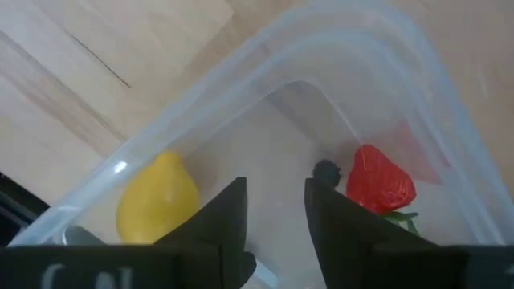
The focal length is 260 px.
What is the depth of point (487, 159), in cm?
13.9
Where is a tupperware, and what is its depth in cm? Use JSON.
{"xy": [377, 55], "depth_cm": 12.1}
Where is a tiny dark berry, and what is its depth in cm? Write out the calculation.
Location: (326, 170)
Edges: (315, 164), (339, 181)
Apparent span = sqrt((339 - 315)^2 + (181 - 164)^2) = 29 px
Real span: about 1.7 cm
Distance = focal length * real span / apparent span = 260 * 1.7 / 29 = 15.2 cm
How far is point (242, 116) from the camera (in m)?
0.140
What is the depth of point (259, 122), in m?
0.140
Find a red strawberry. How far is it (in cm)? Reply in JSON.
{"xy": [379, 178], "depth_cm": 12.2}
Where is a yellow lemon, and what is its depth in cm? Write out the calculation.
Location: (157, 206)
Edges: (116, 224), (189, 176)
Apparent span = sqrt((189 - 116)^2 + (224 - 176)^2) = 87 px
Real span: about 4.4 cm
Distance = focal length * real span / apparent span = 260 * 4.4 / 87 = 13.1 cm
